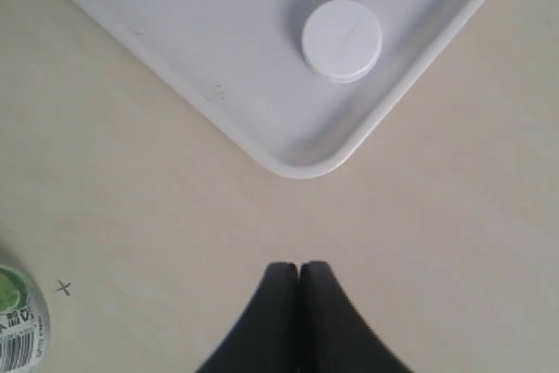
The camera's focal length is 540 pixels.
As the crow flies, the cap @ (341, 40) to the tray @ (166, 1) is 0.099 m.
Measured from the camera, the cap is 0.269 m away.
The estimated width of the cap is 0.041 m.
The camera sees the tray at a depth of 0.291 m.
